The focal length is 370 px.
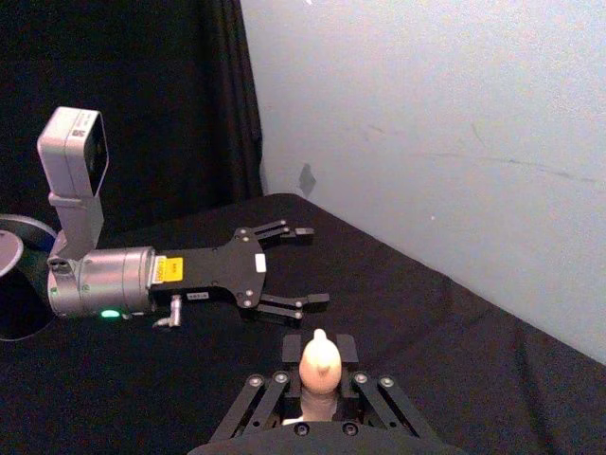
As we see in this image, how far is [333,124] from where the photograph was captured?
651mm

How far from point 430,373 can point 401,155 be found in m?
0.30

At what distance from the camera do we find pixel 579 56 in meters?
0.32

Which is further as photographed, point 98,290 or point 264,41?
point 264,41

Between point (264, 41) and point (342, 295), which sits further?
point (264, 41)

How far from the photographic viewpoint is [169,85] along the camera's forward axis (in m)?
0.82

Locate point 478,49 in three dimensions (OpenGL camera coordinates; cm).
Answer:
(18.8, 18.8, -39.1)

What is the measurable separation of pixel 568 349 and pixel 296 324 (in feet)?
0.96

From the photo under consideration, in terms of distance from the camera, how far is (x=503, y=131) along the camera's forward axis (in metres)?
0.39

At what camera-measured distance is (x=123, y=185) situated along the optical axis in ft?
2.75

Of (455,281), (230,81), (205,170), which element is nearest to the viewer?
(455,281)

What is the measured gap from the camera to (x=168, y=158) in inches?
34.32

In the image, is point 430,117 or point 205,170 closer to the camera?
point 430,117

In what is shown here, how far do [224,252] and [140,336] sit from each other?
20.1 cm

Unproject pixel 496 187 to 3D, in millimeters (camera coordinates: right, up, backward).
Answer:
(221, 46, -418)

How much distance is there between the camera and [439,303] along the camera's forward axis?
0.46 metres

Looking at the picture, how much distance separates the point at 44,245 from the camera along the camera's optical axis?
0.32m

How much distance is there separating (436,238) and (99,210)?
41.9 centimetres

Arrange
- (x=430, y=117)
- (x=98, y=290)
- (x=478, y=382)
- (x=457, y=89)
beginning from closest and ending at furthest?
(x=98, y=290) < (x=478, y=382) < (x=457, y=89) < (x=430, y=117)

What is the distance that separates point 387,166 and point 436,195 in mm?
96

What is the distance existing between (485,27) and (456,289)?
304 mm

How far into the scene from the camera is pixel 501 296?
0.45 m

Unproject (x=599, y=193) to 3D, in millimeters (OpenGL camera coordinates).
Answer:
(269, 31, -333)
